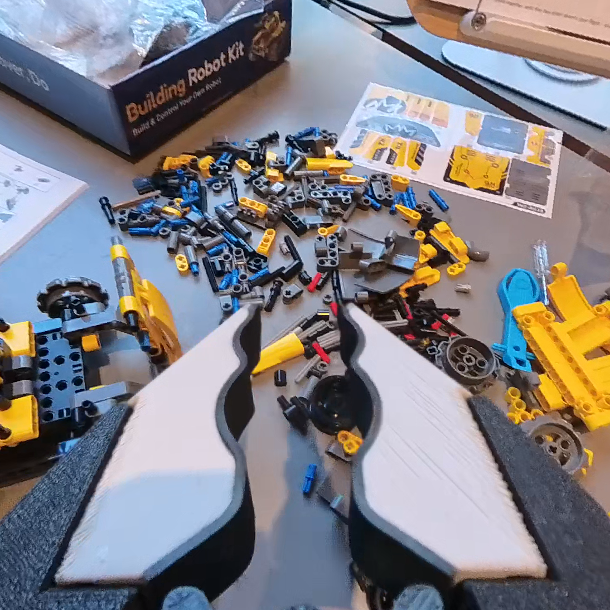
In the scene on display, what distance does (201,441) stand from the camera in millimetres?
82

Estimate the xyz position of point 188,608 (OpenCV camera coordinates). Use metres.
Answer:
(-0.015, 0.039, 0.054)

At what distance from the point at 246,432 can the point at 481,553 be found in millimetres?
208

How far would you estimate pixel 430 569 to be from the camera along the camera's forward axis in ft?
0.198

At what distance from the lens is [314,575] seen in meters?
0.211

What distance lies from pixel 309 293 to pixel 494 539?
0.261 m

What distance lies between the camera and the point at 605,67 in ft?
1.277

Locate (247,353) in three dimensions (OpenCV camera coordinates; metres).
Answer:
(-0.015, 0.014, 0.121)

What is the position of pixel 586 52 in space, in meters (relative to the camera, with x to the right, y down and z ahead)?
(0.226, -0.198, 0.388)

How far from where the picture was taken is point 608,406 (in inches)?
10.08

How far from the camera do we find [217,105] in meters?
0.447

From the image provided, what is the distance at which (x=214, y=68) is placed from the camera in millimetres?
418

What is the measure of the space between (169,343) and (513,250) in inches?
10.52

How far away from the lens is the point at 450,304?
32.0 centimetres

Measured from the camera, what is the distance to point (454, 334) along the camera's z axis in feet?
0.984
